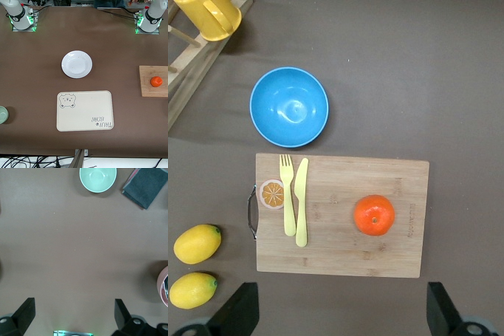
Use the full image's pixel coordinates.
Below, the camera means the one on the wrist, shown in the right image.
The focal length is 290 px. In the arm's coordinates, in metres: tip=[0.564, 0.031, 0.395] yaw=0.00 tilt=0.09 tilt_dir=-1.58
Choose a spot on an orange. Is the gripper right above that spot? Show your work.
Orange: pixel (374, 214)
Spot straight below the gripper: (356, 177)
Error right in the image ≈ 0.033 m
Error up in the image ≈ -0.056 m
Image right, in the arm's axes = (cos(yaw), sin(yaw)) = (cos(0.00), sin(0.00)) = (1.000, 0.000)
Image up, in the arm's axes = (-sin(yaw), cos(yaw)) = (0.000, 1.000)
Move = error right × image right + error up × image up = 0.033 × (1.000, 0.000) + (-0.056) × (0.000, 1.000) = (0.033, -0.056) m
Goal = tip + move = (0.564, 0.031) + (0.033, -0.056) = (0.597, -0.025) m
Length of the move = √(0.033² + (-0.056)²) = 0.065 m
Lined up (within 0.02 m)? 0.065 ≥ 0.02, so no
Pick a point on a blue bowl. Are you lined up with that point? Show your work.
Blue bowl: pixel (288, 106)
Spot straight below the gripper: (356, 177)
Error right in the image ≈ -0.120 m
Error up in the image ≈ 0.134 m
Image right, in the arm's axes = (cos(yaw), sin(yaw)) = (cos(0.00), sin(0.00)) = (1.000, 0.000)
Image up, in the arm's axes = (-sin(yaw), cos(yaw)) = (0.000, 1.000)
Move = error right × image right + error up × image up = -0.120 × (1.000, 0.000) + 0.134 × (0.000, 1.000) = (-0.120, 0.134) m
Goal = tip + move = (0.564, 0.031) + (-0.120, 0.134) = (0.444, 0.165) m
Length of the move = √((-0.120)² + 0.134²) = 0.180 m
Lined up (within 0.02 m)? 0.180 ≥ 0.02, so no
